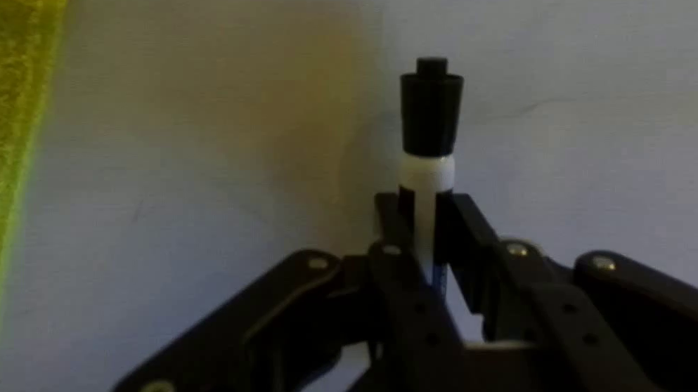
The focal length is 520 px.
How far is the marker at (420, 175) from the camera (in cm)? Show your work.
Physical span ≈ 1.6 cm
Opposite edges: (400, 175), (454, 176)
Apparent span = √((454 - 400)² + (176 - 175)²) = 54 px
Depth = focal length · physical span / apparent span = 520 · 1.6 / 54 = 15.4 cm
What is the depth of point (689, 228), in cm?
19.2
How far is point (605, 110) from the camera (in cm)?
17.8
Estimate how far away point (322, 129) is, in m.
0.172
